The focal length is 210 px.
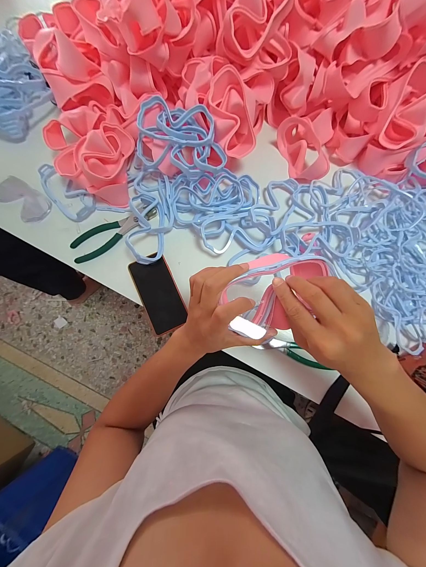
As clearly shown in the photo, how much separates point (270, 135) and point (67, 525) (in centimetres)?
70.9

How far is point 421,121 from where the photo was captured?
40.7 cm

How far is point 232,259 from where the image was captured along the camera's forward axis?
1.487 feet

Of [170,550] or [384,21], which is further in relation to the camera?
[384,21]

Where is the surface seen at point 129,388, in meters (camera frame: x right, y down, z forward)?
(-0.121, 0.152, 0.306)

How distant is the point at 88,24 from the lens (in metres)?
0.41

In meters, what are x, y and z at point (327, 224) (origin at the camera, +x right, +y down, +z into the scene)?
(0.244, -0.127, 0.451)

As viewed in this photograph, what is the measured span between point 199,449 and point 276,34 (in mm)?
688

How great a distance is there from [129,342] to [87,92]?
3.480 feet

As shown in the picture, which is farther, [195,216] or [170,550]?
[195,216]

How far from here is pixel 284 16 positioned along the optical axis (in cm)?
39.7

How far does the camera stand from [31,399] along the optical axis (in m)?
1.15

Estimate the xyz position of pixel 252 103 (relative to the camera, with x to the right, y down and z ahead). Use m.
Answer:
(0.077, -0.357, 0.417)

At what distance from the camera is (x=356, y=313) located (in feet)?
0.61

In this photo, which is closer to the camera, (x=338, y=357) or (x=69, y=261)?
(x=338, y=357)

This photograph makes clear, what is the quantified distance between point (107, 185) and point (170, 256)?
209 millimetres

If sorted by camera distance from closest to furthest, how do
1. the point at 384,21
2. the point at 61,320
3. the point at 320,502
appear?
the point at 320,502
the point at 384,21
the point at 61,320

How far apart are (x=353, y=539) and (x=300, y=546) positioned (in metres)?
0.06

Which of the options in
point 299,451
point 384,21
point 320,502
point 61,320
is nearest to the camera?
point 320,502

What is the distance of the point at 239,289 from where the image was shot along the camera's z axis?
44.9 cm

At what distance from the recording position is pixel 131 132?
46.7 cm

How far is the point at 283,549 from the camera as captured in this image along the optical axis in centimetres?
15.4

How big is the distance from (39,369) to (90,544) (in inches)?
52.74
